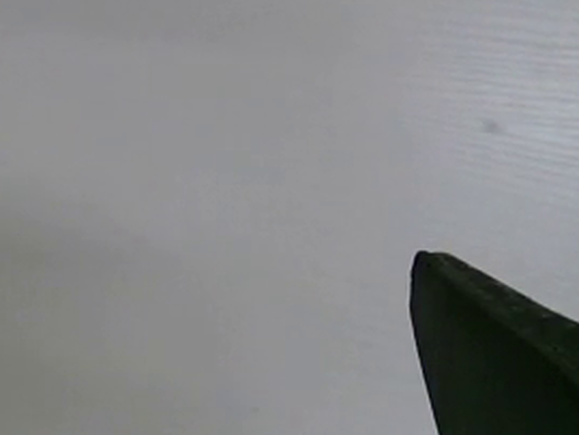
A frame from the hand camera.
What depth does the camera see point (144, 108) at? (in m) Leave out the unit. 0.318
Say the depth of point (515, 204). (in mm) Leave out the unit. 322
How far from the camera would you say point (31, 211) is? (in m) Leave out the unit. 0.320
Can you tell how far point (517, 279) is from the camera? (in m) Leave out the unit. 0.323
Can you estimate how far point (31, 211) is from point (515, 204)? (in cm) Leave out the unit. 18.4
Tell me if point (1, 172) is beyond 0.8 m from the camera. nope
